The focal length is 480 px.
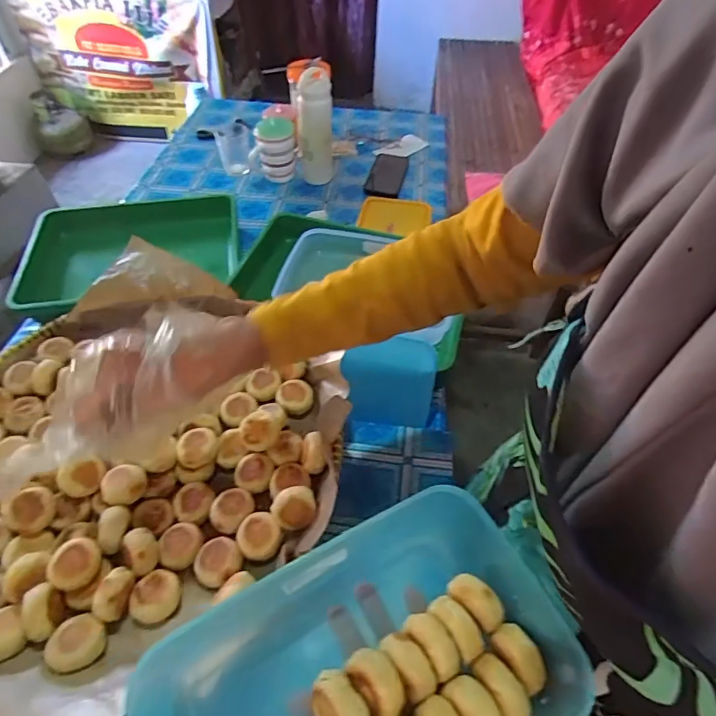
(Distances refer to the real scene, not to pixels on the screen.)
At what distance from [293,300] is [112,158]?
2198 mm

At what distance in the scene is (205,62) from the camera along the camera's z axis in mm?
2044

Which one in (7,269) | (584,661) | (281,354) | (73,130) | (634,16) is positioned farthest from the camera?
(73,130)

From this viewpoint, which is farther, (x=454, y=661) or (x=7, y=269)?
(x=7, y=269)

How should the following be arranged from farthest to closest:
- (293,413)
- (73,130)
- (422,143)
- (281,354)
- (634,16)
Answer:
(73,130) > (634,16) > (422,143) > (293,413) > (281,354)

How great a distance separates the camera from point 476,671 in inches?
12.69

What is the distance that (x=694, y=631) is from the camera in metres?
0.191

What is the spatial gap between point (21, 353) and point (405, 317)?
470 mm

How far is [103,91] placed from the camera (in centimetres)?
220.3

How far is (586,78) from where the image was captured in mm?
1856

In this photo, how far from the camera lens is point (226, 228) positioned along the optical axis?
0.901 m

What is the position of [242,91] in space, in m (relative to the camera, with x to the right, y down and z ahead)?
(-0.577, -1.330, 2.319)

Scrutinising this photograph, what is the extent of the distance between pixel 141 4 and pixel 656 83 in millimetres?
2410

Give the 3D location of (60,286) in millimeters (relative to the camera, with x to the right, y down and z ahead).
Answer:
(-553, -135, 877)

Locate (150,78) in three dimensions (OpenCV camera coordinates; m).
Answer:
(-0.953, -1.286, 2.123)

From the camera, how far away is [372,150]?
1.107m

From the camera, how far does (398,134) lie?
114.8cm

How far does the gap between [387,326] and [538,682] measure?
0.262 m

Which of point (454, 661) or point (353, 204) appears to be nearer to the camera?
point (454, 661)

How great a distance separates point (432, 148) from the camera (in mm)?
1119

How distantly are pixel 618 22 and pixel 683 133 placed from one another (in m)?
2.372

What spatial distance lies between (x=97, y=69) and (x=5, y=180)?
1.014 metres

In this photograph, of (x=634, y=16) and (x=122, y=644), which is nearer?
(x=122, y=644)
